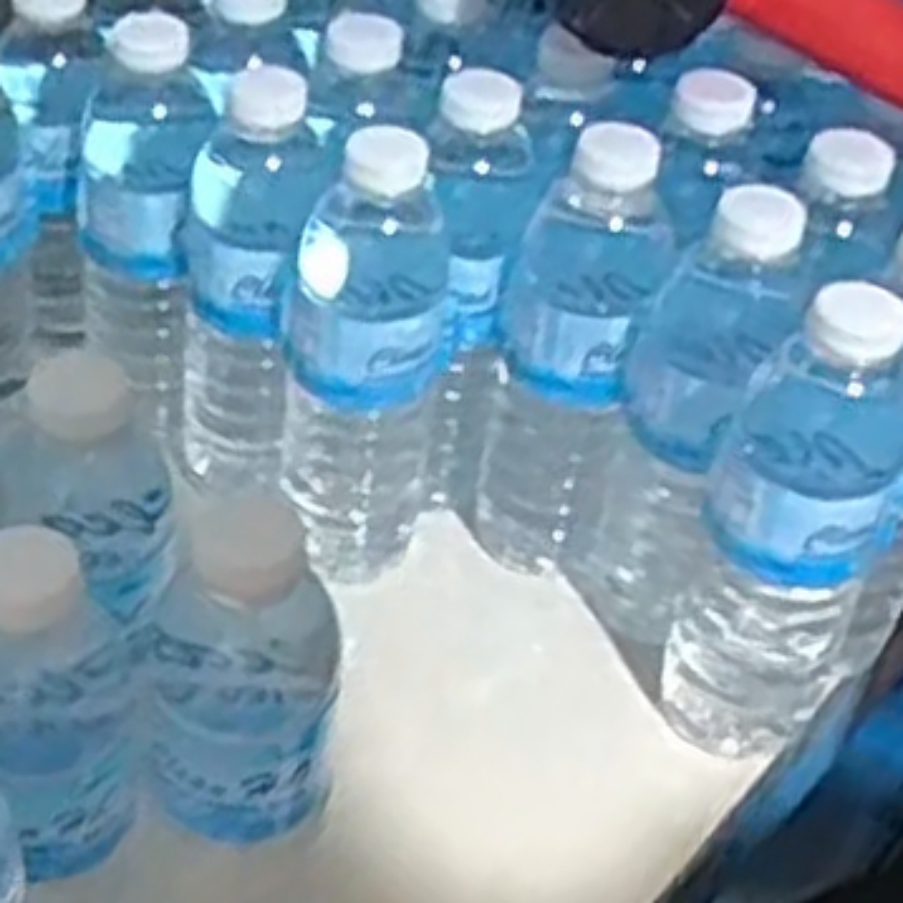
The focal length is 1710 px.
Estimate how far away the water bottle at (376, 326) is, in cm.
70.0
